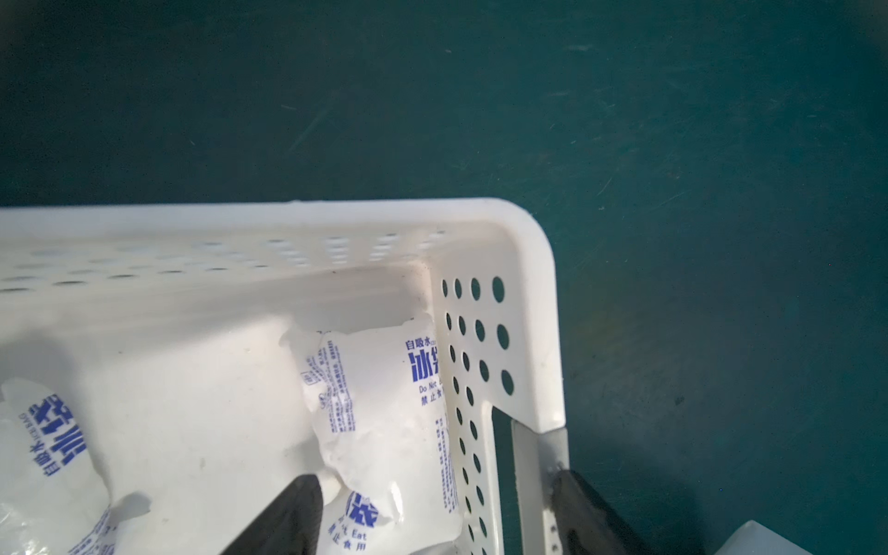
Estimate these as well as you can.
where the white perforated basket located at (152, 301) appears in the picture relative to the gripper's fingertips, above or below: Above
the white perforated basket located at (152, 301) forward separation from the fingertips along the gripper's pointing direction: 5 centimeters
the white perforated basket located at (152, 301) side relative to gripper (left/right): Left
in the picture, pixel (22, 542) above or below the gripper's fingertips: Below
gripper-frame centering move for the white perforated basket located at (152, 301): 12 centimeters left, 3 centimeters up
